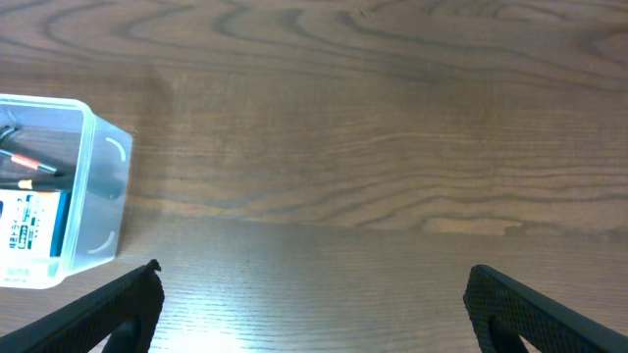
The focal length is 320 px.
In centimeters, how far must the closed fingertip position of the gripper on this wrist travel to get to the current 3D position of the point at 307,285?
30.6

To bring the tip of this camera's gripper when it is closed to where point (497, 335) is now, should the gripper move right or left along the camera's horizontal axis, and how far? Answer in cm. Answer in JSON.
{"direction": "right", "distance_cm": 4.8}

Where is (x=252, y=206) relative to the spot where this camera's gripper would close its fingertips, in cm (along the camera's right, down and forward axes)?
(-7.3, 0.4, 30.4)

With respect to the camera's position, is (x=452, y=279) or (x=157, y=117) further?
(x=157, y=117)

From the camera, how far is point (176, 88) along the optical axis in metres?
0.42

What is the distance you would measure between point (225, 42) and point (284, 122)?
0.14 meters

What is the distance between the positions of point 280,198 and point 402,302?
19.4cm

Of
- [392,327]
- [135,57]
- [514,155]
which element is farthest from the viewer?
[135,57]

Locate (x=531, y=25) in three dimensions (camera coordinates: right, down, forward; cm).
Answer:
(29.6, -20.1, 42.5)

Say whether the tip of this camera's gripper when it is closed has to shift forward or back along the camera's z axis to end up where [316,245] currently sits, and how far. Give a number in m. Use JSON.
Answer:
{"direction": "forward", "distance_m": 0.296}

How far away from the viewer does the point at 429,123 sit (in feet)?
1.34

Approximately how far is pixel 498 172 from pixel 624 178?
155 mm

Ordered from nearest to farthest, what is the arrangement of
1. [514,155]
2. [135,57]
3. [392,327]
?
[392,327], [514,155], [135,57]

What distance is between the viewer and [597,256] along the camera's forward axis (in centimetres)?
38.2

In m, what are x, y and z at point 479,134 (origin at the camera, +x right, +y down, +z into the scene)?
(0.215, -0.052, 0.406)

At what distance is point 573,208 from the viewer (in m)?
0.39

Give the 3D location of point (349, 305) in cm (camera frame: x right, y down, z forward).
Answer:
(4.6, 15.6, 38.0)

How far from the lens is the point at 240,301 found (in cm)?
38.3

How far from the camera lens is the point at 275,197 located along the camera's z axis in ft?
1.31

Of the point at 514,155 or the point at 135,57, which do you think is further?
the point at 135,57

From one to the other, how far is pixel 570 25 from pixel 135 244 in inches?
25.08

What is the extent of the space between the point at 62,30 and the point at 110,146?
0.698ft

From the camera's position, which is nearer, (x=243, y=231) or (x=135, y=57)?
(x=243, y=231)

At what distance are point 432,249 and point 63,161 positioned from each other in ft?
1.59

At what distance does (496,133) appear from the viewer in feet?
1.33

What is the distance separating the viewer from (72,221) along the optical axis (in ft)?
0.99

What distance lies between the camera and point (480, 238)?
38.8 centimetres
